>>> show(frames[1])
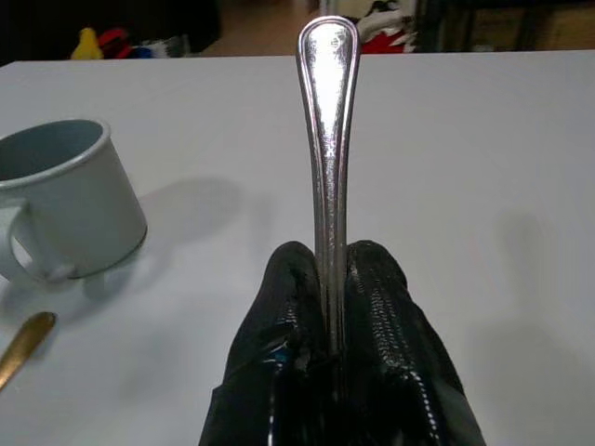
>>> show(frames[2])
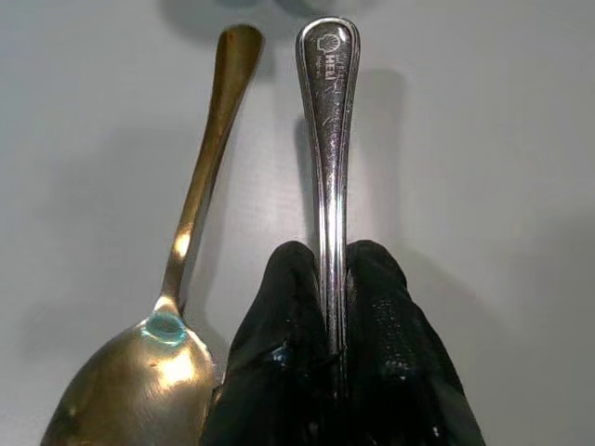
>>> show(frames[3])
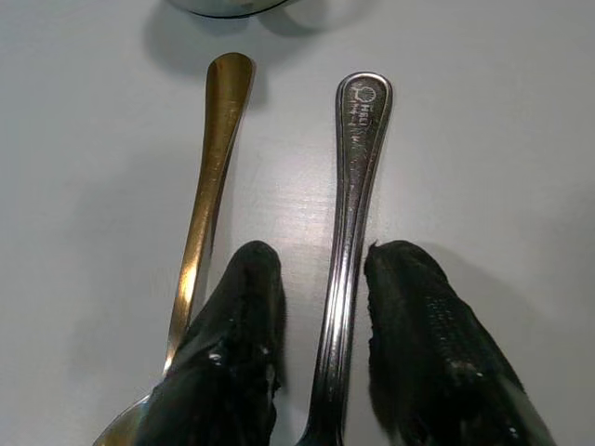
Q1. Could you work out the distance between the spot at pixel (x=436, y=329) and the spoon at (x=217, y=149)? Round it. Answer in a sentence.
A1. I get 4 inches.

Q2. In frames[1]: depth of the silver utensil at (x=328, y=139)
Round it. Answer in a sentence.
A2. I'd estimate 4 inches.

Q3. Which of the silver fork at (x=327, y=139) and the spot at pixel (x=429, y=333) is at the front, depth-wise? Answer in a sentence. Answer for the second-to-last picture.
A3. The closer one is the spot at pixel (x=429, y=333).

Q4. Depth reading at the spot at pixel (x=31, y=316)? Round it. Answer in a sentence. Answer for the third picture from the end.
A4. I'd estimate 9 inches.

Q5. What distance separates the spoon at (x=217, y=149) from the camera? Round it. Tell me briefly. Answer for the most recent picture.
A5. 5 inches from the camera.

